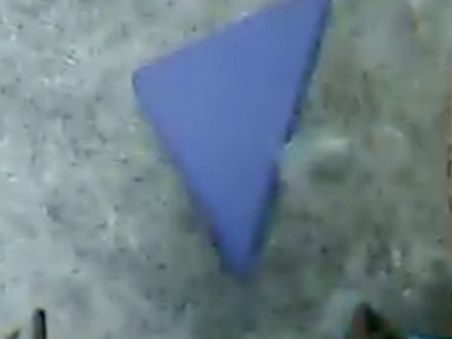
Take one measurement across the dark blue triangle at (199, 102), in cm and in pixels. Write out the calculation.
Actual size: about 3.4 cm
Opposite edges: (134, 83), (291, 130)
Apparent size = sqrt((291 - 134)^2 + (130 - 83)^2) = 164 px
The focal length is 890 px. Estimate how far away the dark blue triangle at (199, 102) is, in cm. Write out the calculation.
Distance from the camera = focal length * actual size / apparent size = 890 * 3.4 / 164 = 18.5 cm
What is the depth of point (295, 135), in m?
0.188
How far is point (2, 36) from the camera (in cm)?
19.8
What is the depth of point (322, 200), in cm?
18.5
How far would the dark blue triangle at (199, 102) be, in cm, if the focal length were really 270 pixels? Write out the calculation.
Distance from the camera = focal length * actual size / apparent size = 270 * 3.4 / 164 = 5.6 cm
